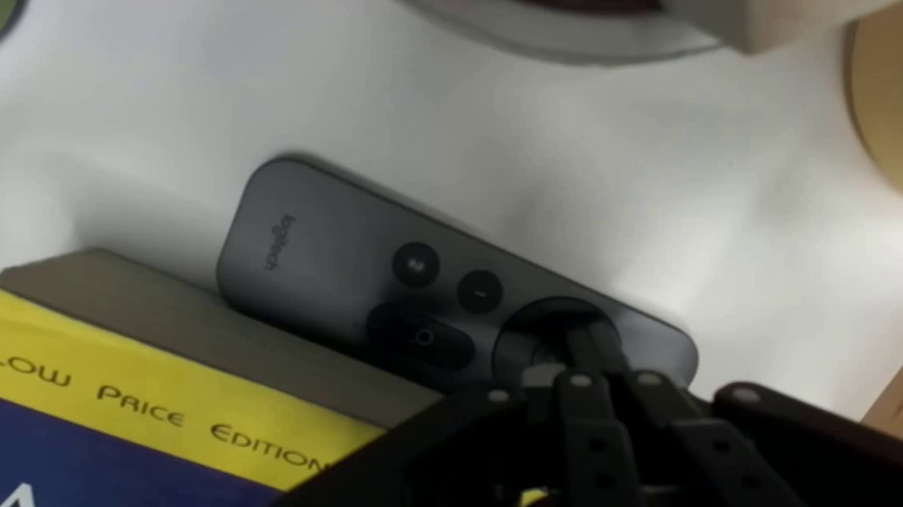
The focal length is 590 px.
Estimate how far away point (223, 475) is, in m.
0.14
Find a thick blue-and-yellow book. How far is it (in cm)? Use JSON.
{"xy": [151, 411], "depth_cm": 13.2}
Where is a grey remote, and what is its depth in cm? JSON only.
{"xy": [343, 267], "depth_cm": 16.4}
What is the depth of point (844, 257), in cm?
17.9
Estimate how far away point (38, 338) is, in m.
0.12
